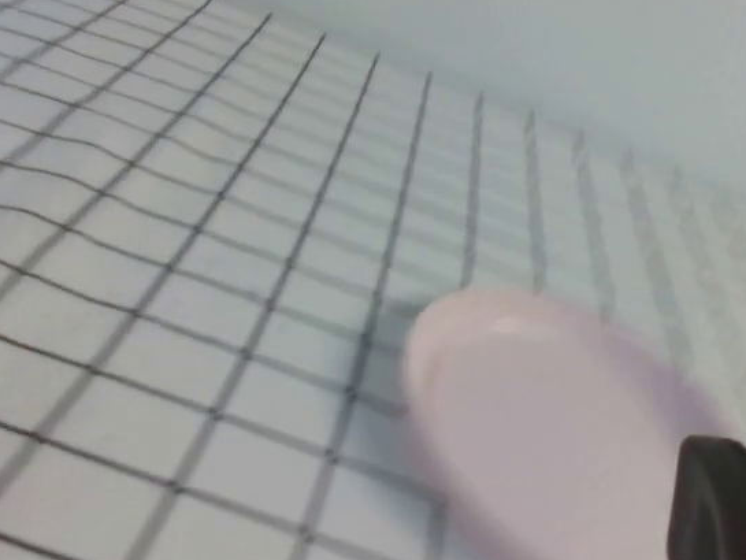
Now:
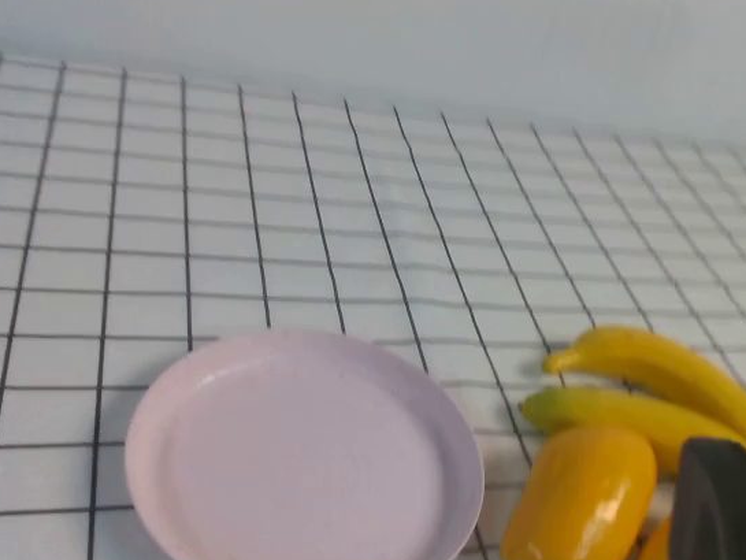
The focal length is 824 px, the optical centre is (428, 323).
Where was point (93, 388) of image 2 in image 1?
[371, 293]
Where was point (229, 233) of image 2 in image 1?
[505, 227]
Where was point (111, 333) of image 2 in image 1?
[392, 260]
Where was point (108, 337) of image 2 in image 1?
[389, 262]
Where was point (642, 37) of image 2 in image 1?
out of view
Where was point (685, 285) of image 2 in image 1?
out of view
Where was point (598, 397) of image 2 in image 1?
out of view
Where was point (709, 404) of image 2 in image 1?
out of view
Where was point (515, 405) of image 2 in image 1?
out of view
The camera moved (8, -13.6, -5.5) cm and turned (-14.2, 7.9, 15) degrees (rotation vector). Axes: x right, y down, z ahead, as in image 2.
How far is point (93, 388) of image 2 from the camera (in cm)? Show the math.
Same point in image 1: (371, 293)
Lens distortion: small
Without the rotation = (371, 293) rotated by (14.2, -7.9, -15) degrees = (217, 114)
Shift in y = 114 - 388 = -274 px
Pixels from centre = 114 - 323 = -209 px
Depth = (focal length * move down - pixels from centre * move ahead) / shift = (824 * (-13.6) - (-209) * (-5.5)) / (-274) = (-11206.4 - 1149.5) / (-274) = -12355.9 / (-274) = 45.1 cm
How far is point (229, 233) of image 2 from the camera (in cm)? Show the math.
Same point in image 1: (505, 227)
Lens distortion: small
Without the rotation = (505, 227) rotated by (14.2, -7.9, -15) degrees = (336, 9)
Shift in y = 9 - 233 = -224 px
Pixels from centre = 9 - 323 = -314 px
Depth = (focal length * move down - pixels from centre * move ahead) / shift = (824 * (-13.6) - (-314) * (-5.5)) / (-224) = (-11206.4 - 1727) / (-224) = -12933.4 / (-224) = 57.7 cm
